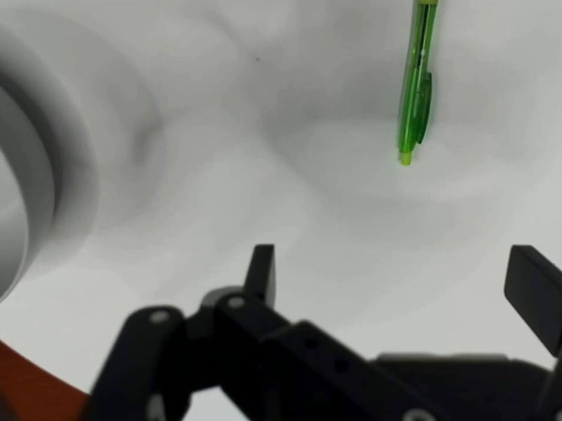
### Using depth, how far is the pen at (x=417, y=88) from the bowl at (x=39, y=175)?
8.4 inches.

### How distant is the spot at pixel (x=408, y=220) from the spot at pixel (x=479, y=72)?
3.9 inches.

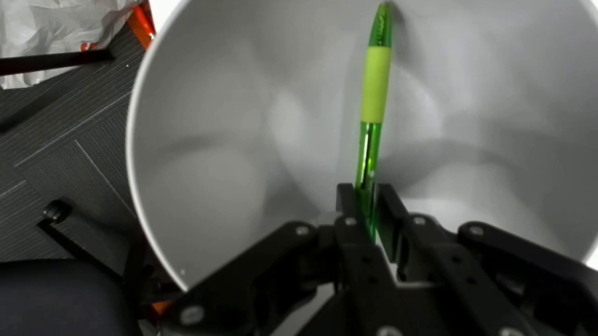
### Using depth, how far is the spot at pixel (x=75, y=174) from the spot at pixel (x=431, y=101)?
44.7 inches.

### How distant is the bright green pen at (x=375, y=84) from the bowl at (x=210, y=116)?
2.8 inches.

